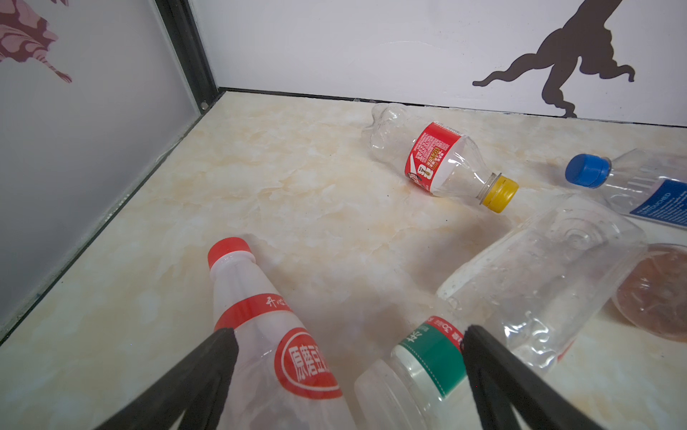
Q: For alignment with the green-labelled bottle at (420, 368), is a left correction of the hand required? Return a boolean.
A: False
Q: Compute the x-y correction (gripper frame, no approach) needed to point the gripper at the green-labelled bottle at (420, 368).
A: Right: 0.035 meters; down: 0.026 meters.
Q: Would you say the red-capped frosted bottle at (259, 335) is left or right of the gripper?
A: Left.
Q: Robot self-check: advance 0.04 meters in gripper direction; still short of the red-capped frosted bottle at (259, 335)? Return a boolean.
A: False
